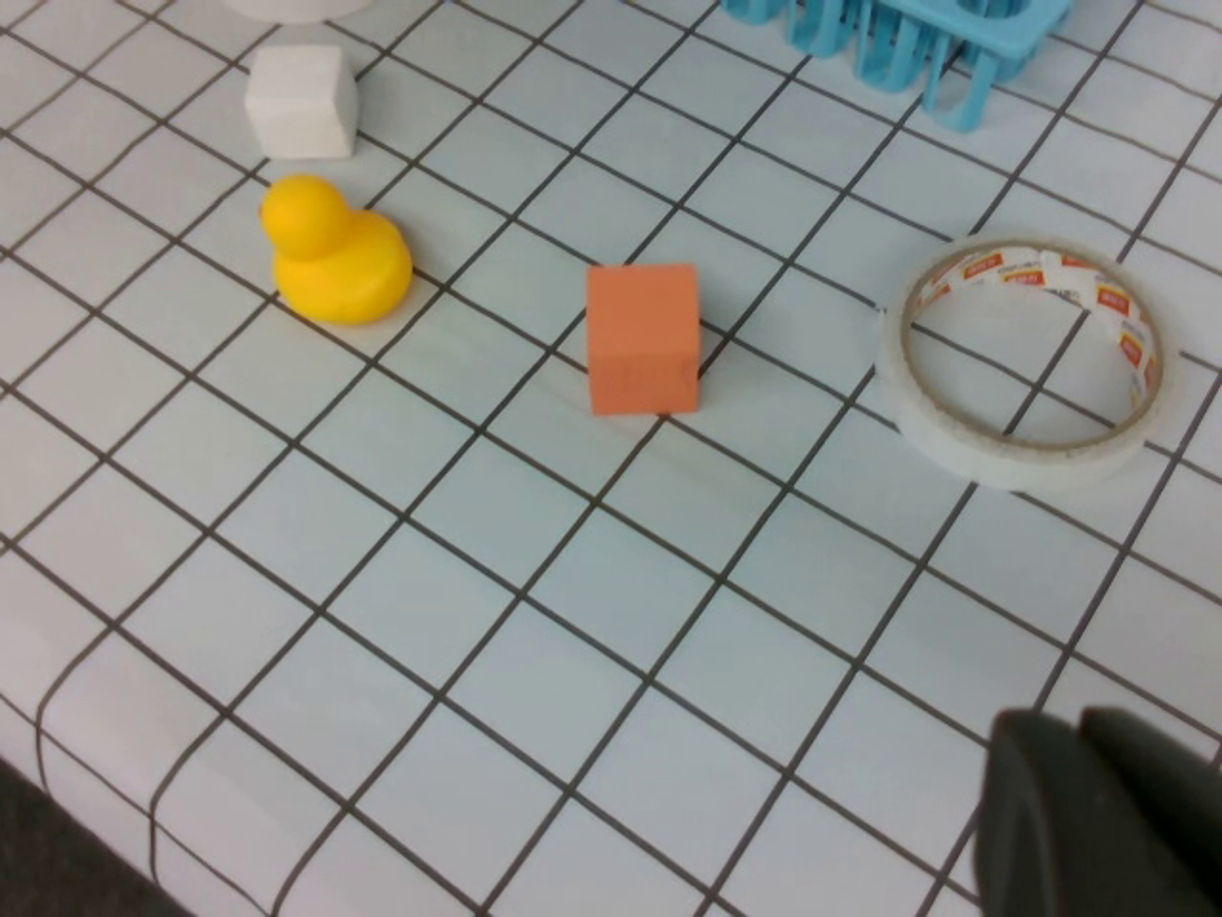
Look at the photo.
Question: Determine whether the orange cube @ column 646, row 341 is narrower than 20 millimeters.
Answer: no

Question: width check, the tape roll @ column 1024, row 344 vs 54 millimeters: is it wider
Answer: yes

